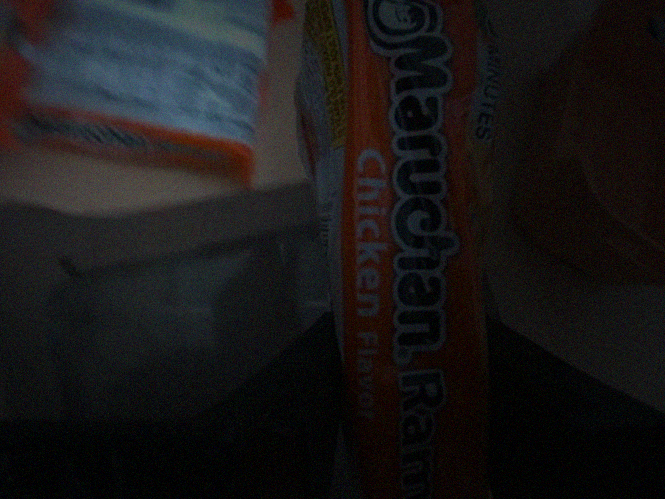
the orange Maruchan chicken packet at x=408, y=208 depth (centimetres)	7
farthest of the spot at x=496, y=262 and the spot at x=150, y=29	spot at x=496, y=262
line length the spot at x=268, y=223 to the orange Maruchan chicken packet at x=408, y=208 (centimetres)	19
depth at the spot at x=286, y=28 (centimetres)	30
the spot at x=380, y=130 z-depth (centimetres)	8
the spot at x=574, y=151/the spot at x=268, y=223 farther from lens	spot at x=574, y=151
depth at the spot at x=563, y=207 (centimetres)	27
